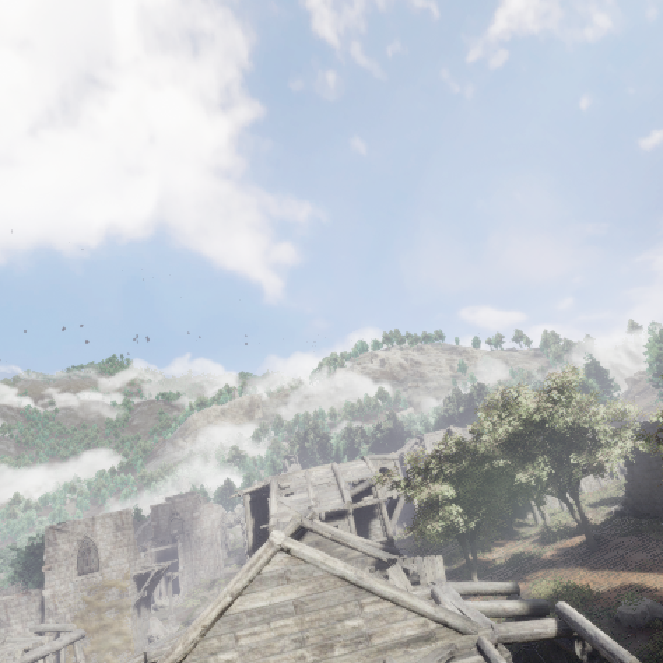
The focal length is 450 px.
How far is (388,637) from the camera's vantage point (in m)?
10.3

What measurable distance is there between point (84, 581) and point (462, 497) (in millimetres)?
30971

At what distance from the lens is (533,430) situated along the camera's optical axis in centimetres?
2131

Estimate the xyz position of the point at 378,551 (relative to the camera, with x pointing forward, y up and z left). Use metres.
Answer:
(19.18, -9.87, -2.12)

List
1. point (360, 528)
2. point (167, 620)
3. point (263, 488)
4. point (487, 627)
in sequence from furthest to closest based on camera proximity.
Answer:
point (167, 620), point (263, 488), point (360, 528), point (487, 627)

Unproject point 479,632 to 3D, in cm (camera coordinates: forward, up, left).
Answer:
(1030, -737, -359)

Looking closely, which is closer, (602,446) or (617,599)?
(617,599)

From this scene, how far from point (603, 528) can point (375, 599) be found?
62.3 feet

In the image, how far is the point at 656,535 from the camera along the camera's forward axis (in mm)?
19024

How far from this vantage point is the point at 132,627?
113 ft

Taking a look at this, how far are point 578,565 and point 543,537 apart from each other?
28.5 ft

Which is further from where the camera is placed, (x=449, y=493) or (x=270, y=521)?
(x=270, y=521)

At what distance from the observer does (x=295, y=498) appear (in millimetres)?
29222

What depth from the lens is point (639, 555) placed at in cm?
1751

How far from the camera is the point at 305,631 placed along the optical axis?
10352 mm

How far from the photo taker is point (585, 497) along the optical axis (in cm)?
3206

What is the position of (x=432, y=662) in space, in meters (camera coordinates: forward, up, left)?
(9.59, -7.50, -2.29)

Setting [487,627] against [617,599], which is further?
[617,599]

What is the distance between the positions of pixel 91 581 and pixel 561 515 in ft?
116

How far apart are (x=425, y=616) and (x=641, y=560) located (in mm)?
12485

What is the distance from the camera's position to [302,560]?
10.8m

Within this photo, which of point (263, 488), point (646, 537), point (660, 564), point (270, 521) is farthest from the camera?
point (263, 488)

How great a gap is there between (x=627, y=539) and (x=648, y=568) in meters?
3.94
